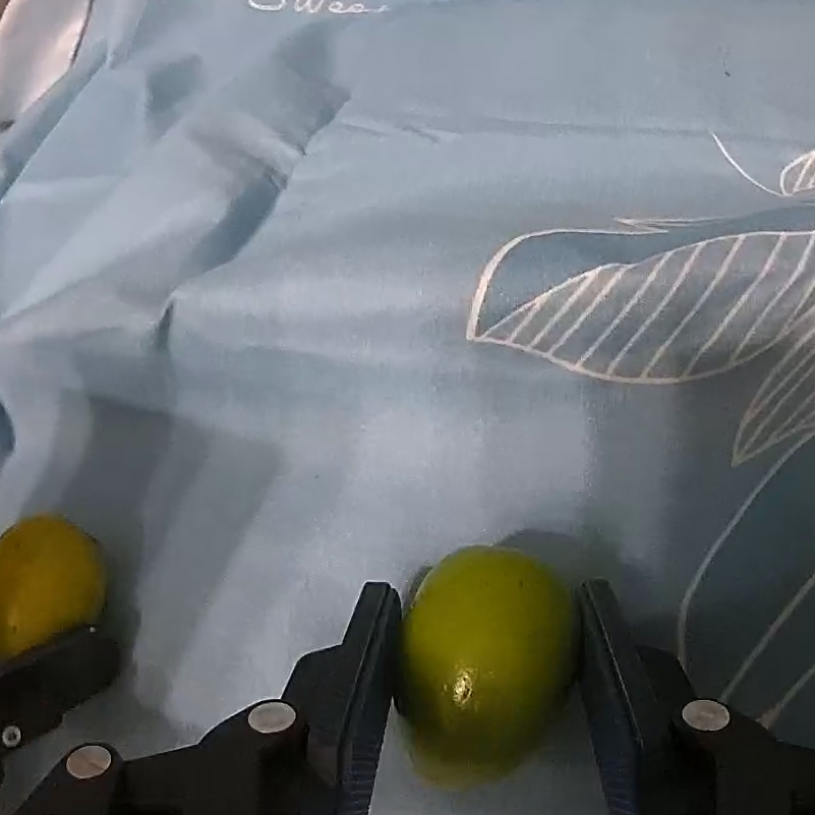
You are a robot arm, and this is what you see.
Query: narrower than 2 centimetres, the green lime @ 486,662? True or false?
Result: False.
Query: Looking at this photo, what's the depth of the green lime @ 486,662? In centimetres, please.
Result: 9.7 centimetres.
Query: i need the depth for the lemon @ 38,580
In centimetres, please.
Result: 12.1 centimetres.
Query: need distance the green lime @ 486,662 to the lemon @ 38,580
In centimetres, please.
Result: 11.1 centimetres.
